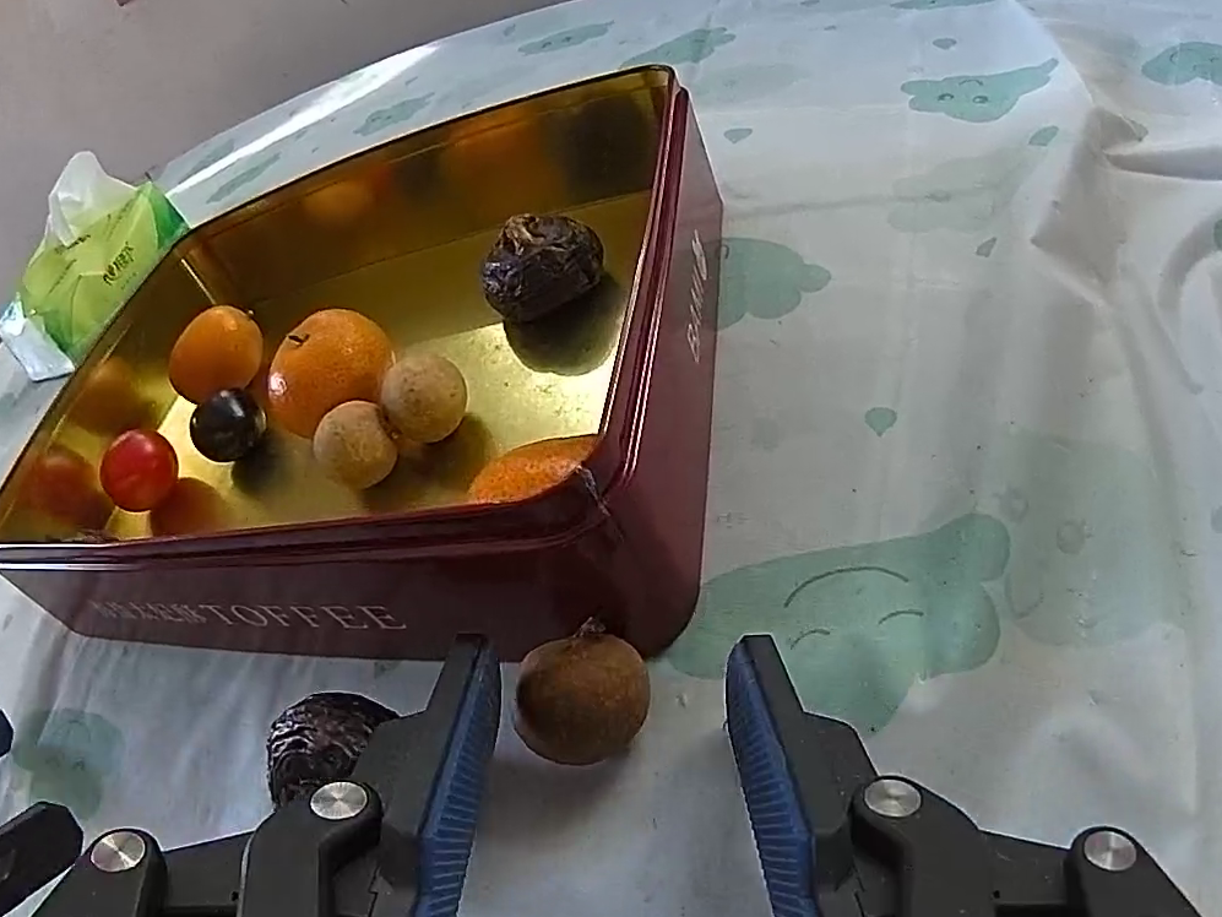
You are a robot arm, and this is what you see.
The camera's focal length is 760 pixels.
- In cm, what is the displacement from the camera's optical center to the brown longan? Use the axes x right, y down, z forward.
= (-0.4, 3.6, 11.5)
